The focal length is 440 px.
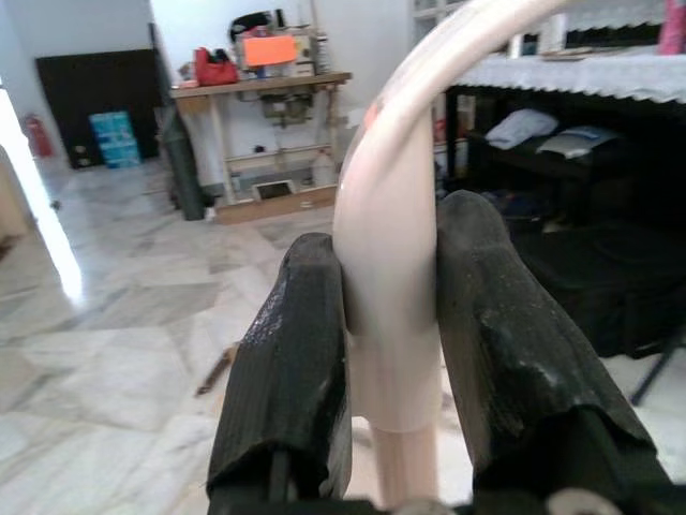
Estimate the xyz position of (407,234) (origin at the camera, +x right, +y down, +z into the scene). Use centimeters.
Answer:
(1.2, -0.3, 7.8)

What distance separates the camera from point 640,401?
101.3 centimetres

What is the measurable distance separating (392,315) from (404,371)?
0.053 feet

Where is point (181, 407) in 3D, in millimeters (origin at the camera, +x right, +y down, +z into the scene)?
(-433, 422, 1158)

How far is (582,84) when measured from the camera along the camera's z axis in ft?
5.000

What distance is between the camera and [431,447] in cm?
11.4

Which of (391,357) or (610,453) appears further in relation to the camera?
(391,357)

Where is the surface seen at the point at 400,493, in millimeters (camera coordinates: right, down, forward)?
(16, 67, 119)

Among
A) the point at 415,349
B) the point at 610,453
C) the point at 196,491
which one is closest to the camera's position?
the point at 610,453

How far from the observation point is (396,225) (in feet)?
0.254

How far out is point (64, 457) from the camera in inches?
41.01

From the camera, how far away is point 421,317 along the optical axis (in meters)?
0.088

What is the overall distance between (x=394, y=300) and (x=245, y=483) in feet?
0.133

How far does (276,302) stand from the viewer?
71 mm

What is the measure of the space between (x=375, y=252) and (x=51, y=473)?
1267mm

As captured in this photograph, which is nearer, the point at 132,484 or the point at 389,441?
the point at 389,441

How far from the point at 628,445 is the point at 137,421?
1274 millimetres

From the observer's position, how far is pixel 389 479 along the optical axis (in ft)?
0.384

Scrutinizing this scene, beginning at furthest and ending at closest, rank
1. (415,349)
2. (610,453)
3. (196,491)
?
(196,491) > (415,349) > (610,453)

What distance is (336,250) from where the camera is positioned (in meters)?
0.085

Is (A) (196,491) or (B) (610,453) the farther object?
(A) (196,491)

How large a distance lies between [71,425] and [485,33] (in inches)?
54.68

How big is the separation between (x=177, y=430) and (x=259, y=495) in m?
1.172
